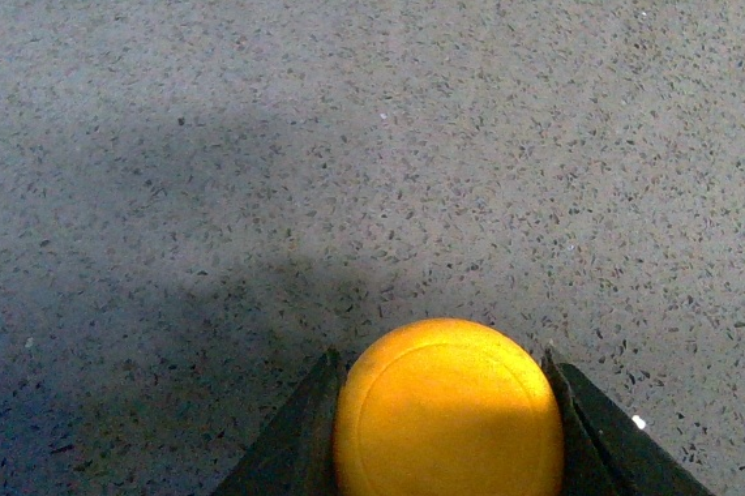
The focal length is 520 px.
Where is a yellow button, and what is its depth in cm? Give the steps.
Location: (448, 432)
Edge pixels: (334, 440), (561, 440)
Size in the image = 561 − 334 = 227 px
True size ≈ 3.7 cm
Distance from the camera = focal length × true size / size in the image = 520 × 3.7 / 227 = 8.5 cm
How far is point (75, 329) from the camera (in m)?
0.152
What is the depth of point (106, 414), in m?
0.142
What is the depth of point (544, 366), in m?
0.096
